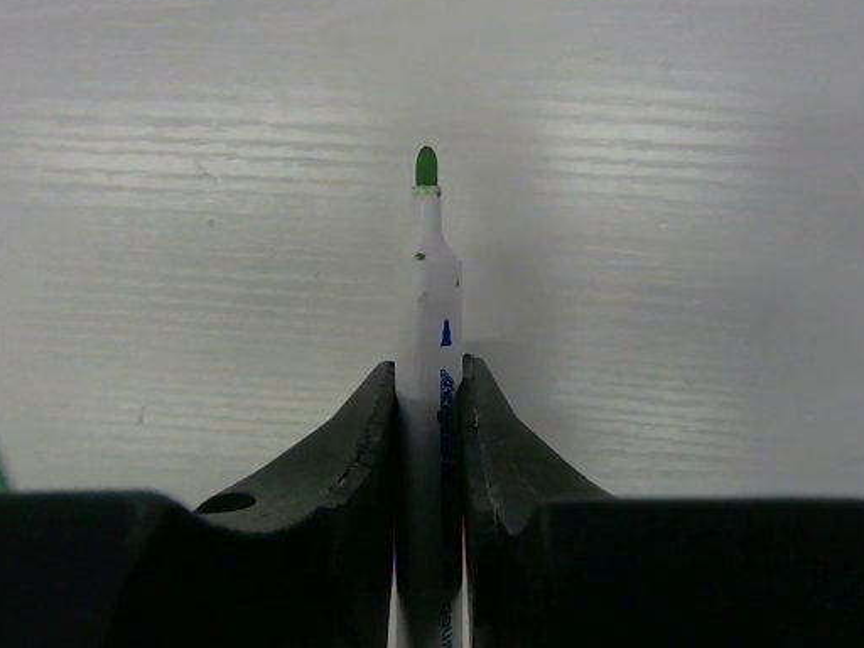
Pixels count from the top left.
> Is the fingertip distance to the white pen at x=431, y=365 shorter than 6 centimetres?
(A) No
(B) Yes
(B)
